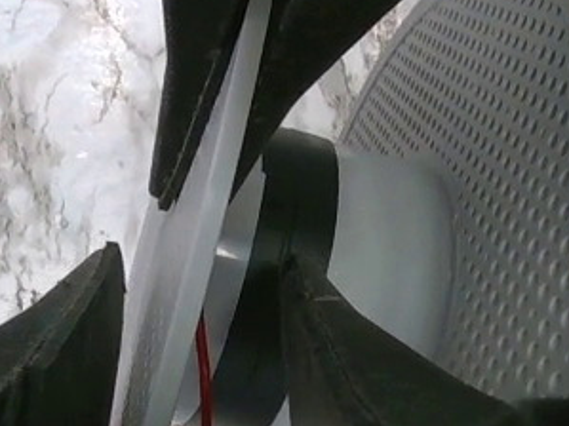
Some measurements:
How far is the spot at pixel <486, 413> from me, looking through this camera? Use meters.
About 0.076m from the camera.
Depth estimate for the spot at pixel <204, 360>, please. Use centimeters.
I'd estimate 16.3cm.
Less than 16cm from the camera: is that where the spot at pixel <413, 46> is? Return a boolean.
false
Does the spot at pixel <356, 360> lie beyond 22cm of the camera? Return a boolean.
false
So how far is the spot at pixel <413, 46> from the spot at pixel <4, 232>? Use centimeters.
Approximately 21.8cm.
